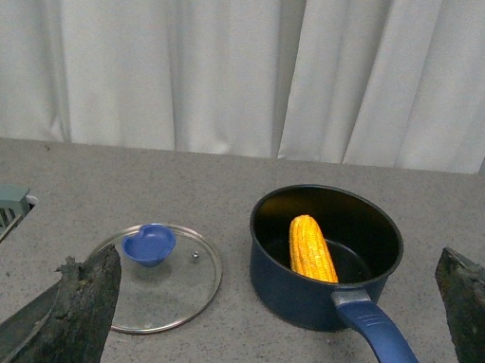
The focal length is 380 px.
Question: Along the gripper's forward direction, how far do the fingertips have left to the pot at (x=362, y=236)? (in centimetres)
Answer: I'd say 31.1 cm.

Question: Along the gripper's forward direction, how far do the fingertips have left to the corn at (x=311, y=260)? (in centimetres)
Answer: I'd say 23.5 cm.

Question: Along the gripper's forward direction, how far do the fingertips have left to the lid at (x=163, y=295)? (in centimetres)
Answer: I'd say 24.1 cm.

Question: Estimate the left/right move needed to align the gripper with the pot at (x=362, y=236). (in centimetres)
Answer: I'd say 14.7 cm to the right.

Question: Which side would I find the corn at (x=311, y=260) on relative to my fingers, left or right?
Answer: Going by the photo, right.

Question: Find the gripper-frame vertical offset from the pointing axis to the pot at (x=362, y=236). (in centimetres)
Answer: In the gripper's frame, the vertical correction needed to align with the pot at (x=362, y=236) is 22.4 cm down.

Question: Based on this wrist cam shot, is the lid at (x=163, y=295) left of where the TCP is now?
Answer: Yes

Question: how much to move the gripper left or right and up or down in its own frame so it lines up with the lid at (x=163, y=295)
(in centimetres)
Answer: Aligning the claw with the lid at (x=163, y=295) in the end effector's frame takes 9.7 cm to the left and 25.5 cm down.

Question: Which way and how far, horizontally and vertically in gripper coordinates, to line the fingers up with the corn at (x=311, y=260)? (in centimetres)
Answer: It's 6.7 cm to the right and 19.7 cm down.

